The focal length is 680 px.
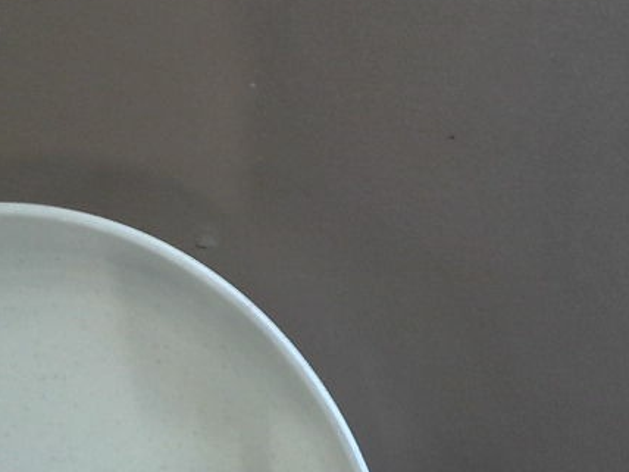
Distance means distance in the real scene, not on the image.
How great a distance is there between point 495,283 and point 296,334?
0.056 m

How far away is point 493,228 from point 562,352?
0.121ft

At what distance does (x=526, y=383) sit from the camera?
0.179 metres

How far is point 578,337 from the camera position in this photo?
176mm

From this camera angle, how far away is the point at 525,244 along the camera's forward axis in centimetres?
17.8

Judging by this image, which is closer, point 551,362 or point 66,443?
point 551,362

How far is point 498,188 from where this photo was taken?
17.8 centimetres

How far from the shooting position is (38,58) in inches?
7.90

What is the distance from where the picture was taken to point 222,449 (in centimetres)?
19.2

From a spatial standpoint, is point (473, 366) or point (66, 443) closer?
point (473, 366)

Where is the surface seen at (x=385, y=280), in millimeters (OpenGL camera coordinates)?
(19, -12, -185)

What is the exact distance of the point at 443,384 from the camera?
7.20 inches

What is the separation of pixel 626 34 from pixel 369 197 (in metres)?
0.079

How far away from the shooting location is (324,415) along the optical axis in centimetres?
17.7

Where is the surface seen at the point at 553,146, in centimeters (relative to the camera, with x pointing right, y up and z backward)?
(6.3, 2.4, -17.5)

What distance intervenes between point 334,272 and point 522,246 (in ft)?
0.167

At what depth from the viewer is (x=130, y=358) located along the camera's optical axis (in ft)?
0.643

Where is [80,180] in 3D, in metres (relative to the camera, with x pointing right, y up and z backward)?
(-0.068, 0.016, -0.200)

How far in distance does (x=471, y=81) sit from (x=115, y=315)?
4.63 inches

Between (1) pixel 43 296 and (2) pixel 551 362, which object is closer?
(2) pixel 551 362

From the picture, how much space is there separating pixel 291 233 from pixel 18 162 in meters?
0.084
